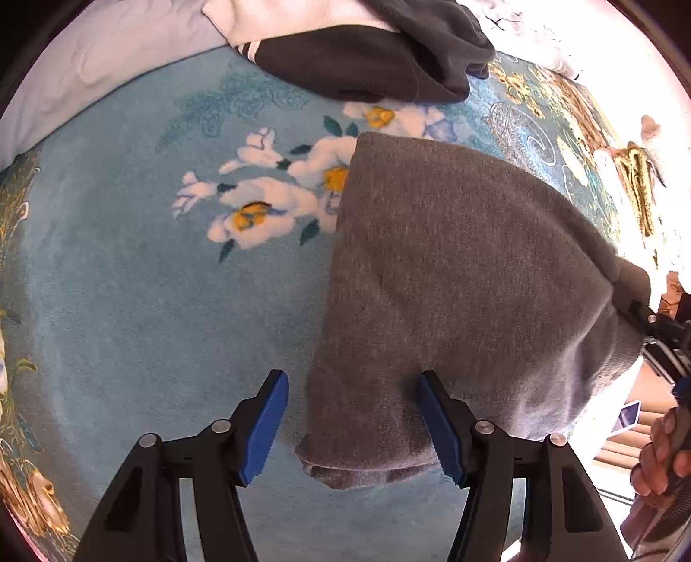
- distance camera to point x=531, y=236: 12.8 cm.
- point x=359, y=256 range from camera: 13.3 cm.
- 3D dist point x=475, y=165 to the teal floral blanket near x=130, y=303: 24.3 cm.
